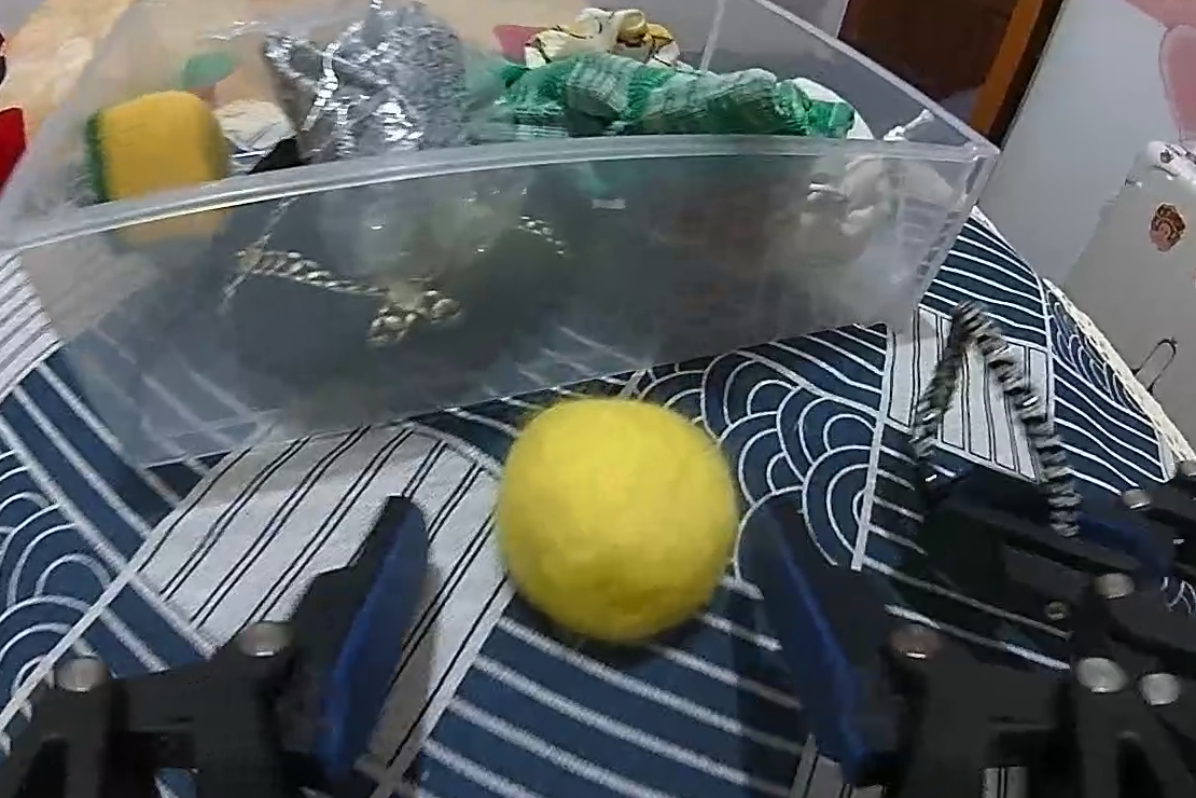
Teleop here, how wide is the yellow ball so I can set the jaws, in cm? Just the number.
4.6
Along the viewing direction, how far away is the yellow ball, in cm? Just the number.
11.4
